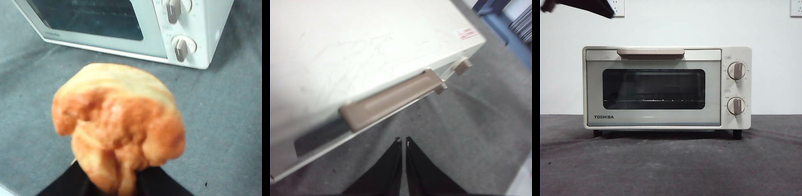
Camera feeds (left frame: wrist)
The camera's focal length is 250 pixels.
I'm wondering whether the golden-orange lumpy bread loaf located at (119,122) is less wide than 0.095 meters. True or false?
True.
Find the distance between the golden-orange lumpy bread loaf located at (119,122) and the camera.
Approximately 7.9 centimeters.
